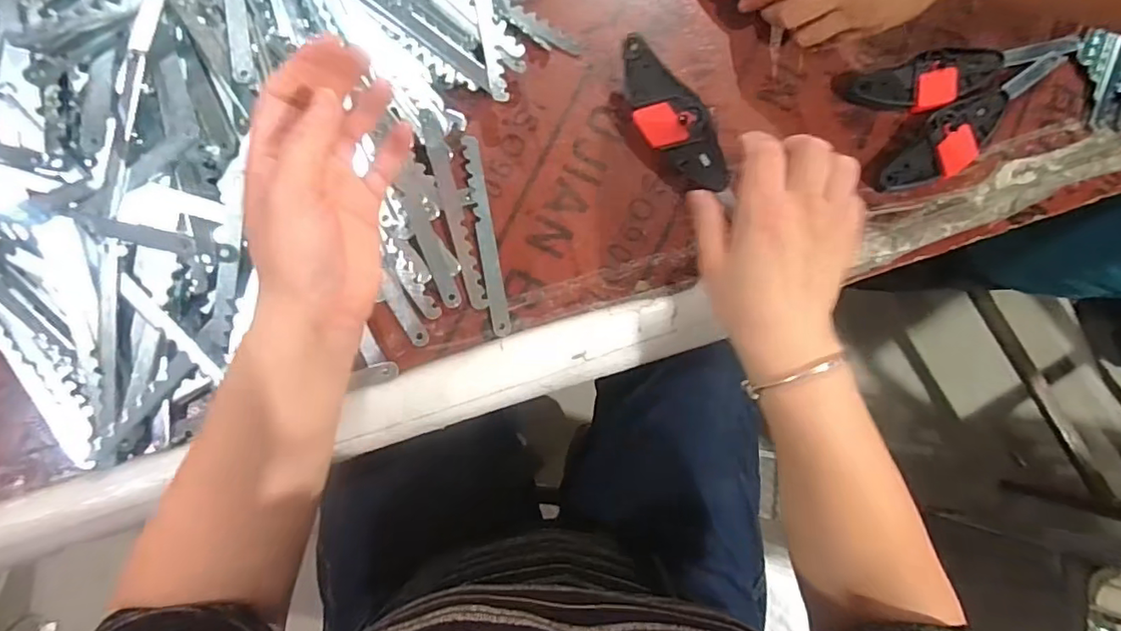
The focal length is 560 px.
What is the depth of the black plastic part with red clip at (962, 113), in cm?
43.5
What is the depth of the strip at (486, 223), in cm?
40.8
